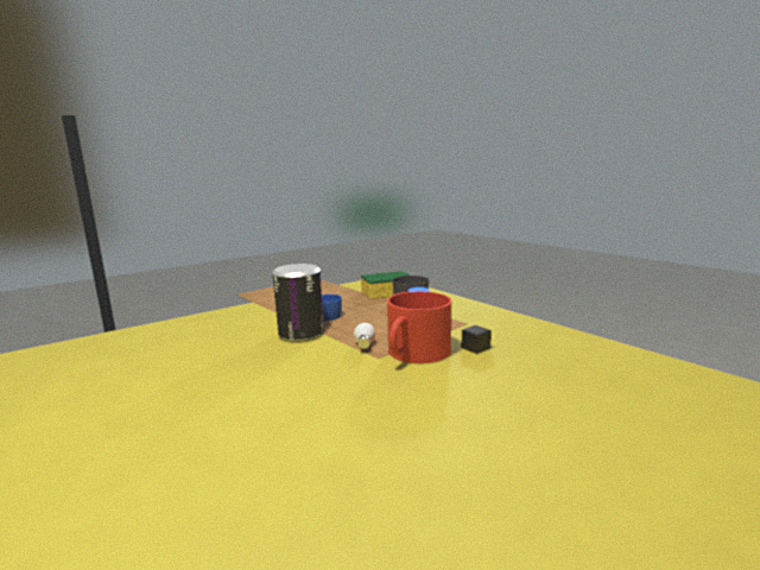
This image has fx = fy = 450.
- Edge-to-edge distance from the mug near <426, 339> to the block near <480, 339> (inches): 0.6
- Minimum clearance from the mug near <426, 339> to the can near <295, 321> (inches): 4.7
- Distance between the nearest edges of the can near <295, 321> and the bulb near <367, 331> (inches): 2.5
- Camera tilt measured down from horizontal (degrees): 15
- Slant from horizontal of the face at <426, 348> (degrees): 90
